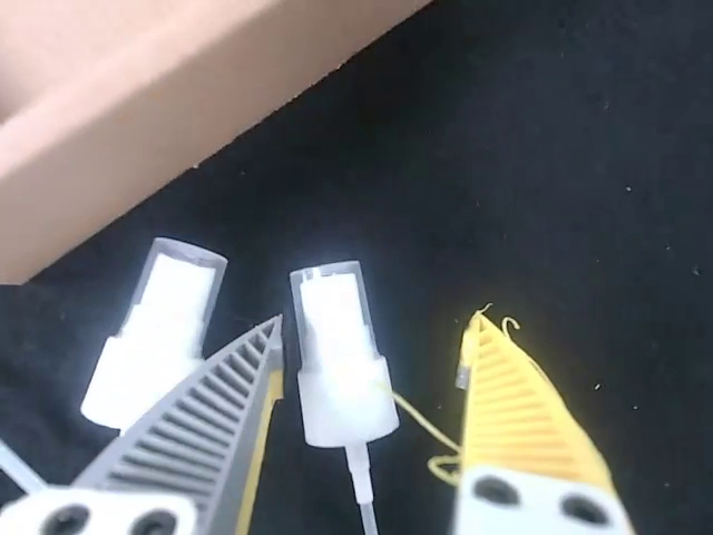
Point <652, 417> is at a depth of one hundred fifty-five millimetres.
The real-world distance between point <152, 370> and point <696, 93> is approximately one hundred ninety-four millimetres.
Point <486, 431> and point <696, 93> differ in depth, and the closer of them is point <486, 431>.
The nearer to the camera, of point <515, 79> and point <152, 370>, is point <152, 370>.
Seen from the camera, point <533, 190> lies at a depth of one hundred sixty millimetres.
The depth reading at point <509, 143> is one hundred sixty-two millimetres.
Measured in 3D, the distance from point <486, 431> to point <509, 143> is one hundred millimetres.
